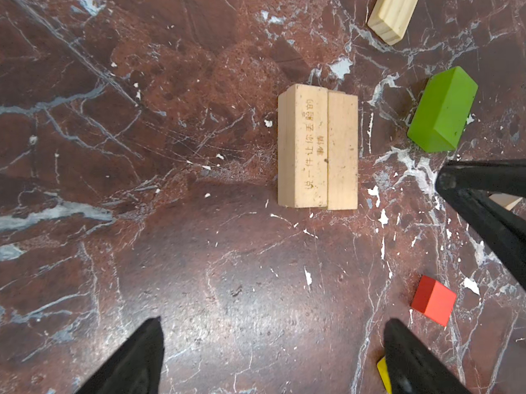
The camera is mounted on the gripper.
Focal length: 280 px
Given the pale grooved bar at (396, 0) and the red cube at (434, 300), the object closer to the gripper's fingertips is the red cube.
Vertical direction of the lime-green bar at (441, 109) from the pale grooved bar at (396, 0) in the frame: down
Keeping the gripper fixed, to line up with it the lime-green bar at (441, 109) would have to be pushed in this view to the left.
